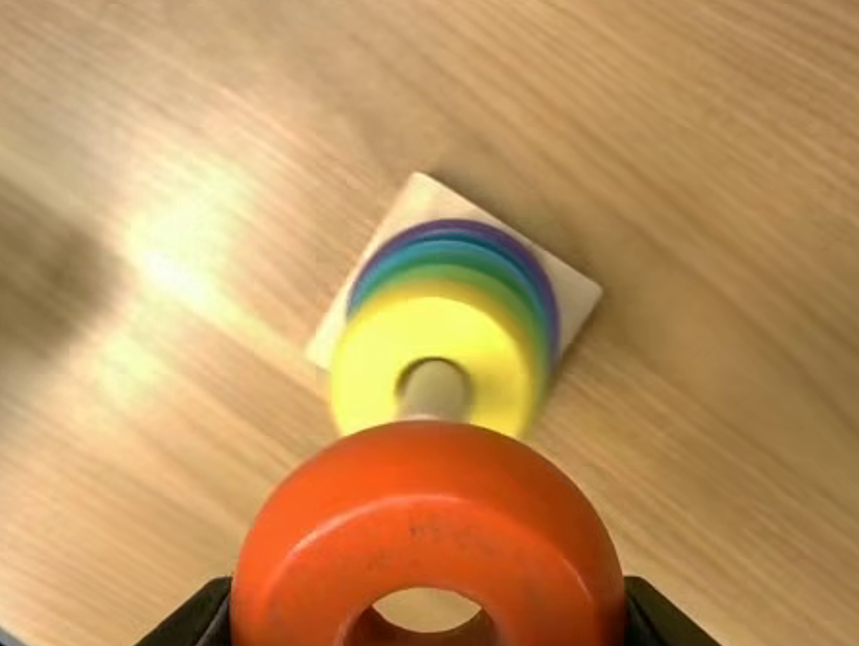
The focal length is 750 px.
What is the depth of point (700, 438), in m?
0.308
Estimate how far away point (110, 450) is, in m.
0.320
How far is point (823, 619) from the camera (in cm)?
31.7
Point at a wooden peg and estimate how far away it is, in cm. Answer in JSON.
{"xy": [432, 390], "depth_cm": 15.9}
